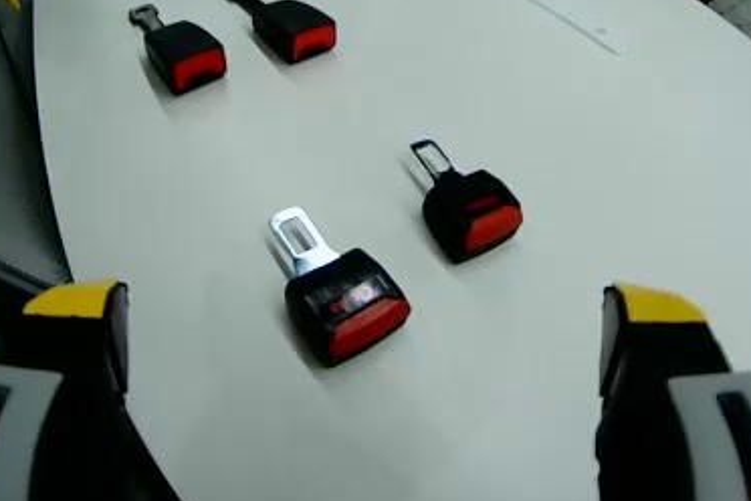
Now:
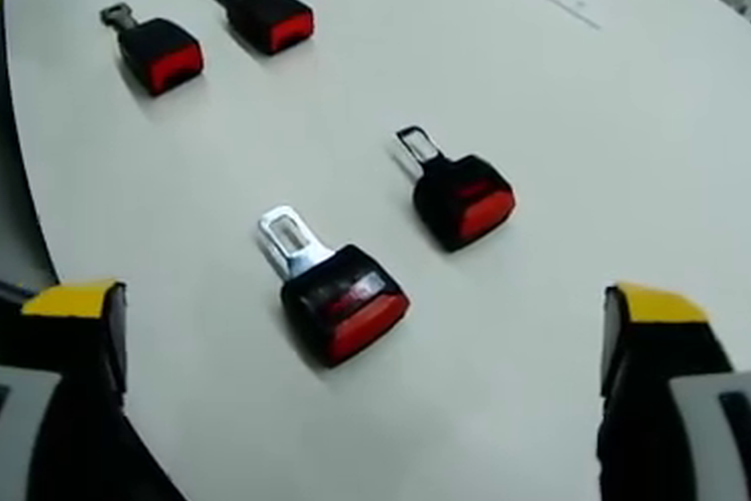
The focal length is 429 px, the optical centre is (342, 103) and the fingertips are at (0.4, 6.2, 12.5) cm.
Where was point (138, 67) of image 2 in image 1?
[162, 67]
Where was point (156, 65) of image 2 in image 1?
[180, 66]
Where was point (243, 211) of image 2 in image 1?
[254, 210]
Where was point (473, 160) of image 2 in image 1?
[483, 175]
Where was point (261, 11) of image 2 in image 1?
[285, 20]
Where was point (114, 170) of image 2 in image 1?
[129, 169]
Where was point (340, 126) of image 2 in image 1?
[356, 136]
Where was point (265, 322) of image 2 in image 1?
[268, 320]
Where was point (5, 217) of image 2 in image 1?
[21, 207]
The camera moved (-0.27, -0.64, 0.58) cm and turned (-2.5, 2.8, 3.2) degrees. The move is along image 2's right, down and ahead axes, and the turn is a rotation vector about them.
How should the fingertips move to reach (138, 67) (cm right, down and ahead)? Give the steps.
Match in image 1: (162, 67)
Lens distortion: too large to triangulate
Depth by eye ≈ 28.7 cm
Right of the camera ≈ -14.9 cm
Down from the camera ≈ -2.6 cm
From the fingertips = (right, down, depth) - fingertips = (-14.9, -2.6, 28.7) - (0.4, 6.2, 12.5) = (-15.3, -8.8, 16.2) cm
If I closed now, would that point be between the fingertips? no
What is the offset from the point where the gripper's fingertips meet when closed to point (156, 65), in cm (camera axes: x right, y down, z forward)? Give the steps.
Match in image 1: (180, 66)
Lens distortion: too large to triangulate
Depth by eye ≈ 28.1 cm
Right of the camera ≈ -13.1 cm
Down from the camera ≈ -2.7 cm
From the fingertips = (right, down, depth) - fingertips = (-13.1, -2.7, 28.1) - (0.4, 6.2, 12.5) = (-13.5, -8.9, 15.6) cm
If I closed now, would that point be between the fingertips? no
